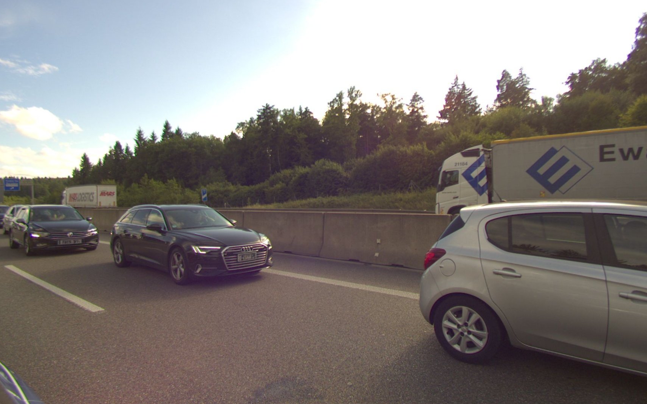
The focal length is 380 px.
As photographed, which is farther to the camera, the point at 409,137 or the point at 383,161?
the point at 409,137

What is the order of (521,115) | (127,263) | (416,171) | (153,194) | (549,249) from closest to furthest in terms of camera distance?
1. (549,249)
2. (127,263)
3. (416,171)
4. (521,115)
5. (153,194)

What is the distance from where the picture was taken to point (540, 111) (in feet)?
174

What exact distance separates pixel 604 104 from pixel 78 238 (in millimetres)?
55542

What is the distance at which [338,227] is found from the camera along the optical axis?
9799 mm

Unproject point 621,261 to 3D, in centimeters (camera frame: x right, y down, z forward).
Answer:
(219, 43, 283)

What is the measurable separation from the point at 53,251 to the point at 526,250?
12.1 metres

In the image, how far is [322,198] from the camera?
45.0m

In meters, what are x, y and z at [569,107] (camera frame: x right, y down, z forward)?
(32.61, -12.21, 50.66)

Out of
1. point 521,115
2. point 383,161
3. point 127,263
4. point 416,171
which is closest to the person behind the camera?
point 127,263

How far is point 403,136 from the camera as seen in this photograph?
2919 inches

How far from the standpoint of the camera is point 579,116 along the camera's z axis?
49618mm

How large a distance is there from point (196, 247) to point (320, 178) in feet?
135

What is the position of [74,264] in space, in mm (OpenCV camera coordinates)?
(-6383, 1546, 9533)

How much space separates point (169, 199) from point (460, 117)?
50.8 meters

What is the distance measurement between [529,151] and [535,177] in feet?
4.18

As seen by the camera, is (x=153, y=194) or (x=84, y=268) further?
(x=153, y=194)

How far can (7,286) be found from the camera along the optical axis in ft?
22.7

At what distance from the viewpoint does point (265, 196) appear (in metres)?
58.5

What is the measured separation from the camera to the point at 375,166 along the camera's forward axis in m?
43.1

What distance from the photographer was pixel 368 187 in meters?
43.6

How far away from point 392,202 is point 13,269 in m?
28.1

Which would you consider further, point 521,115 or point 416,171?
point 521,115
